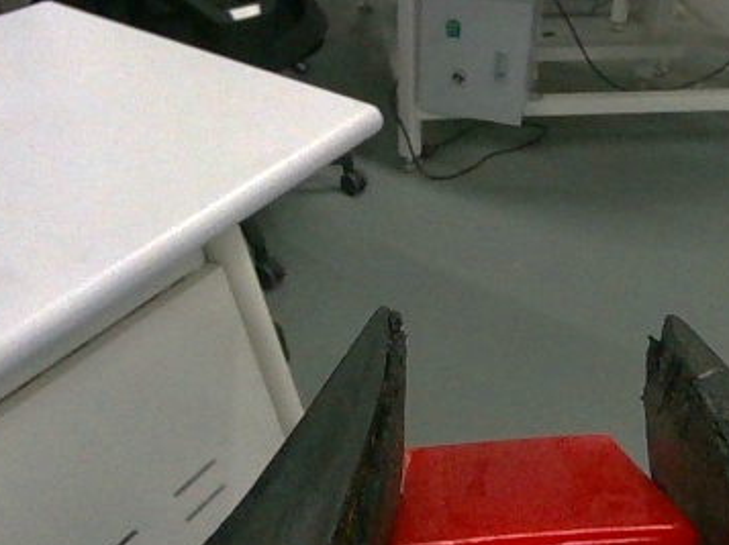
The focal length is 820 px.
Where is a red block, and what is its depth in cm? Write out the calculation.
Pixel: (542, 539)
Endpoints: (395, 534), (695, 534)
Size in pixels = 695 - 395 = 300 px
Real size ≈ 3.0 cm
Distance = focal length · real size / size in pixels = 820 · 3.0 / 300 = 8.2 cm
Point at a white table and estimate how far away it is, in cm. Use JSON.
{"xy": [3, 186], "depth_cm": 60.6}
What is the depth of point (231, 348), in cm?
79.6
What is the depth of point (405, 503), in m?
0.093
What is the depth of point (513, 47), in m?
1.837
